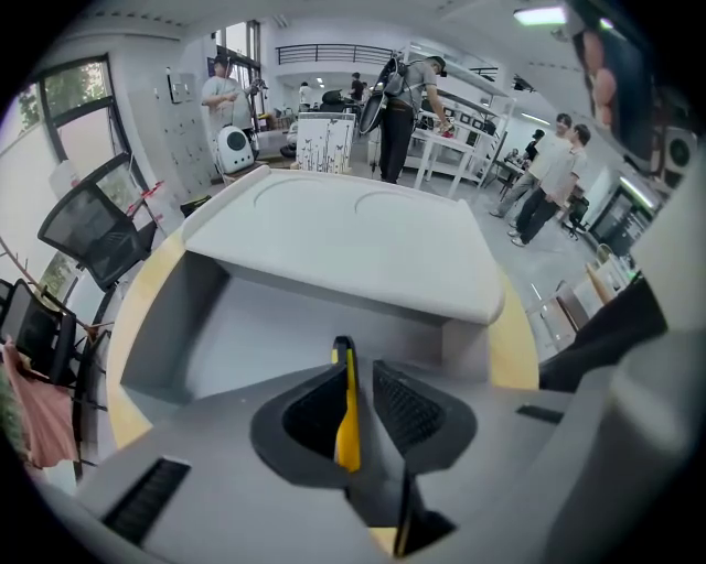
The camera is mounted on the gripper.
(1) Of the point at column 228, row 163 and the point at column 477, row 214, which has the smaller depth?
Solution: the point at column 228, row 163
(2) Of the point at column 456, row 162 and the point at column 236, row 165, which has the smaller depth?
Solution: the point at column 236, row 165
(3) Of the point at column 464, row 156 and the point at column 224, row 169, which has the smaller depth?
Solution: the point at column 224, row 169
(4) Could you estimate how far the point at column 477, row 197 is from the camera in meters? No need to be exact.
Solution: about 2.3 metres
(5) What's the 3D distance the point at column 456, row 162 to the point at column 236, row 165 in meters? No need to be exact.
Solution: about 3.8 metres
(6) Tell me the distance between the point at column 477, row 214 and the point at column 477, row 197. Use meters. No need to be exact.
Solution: about 0.7 metres
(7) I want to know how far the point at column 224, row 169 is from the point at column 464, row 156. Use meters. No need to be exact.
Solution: about 2.5 metres
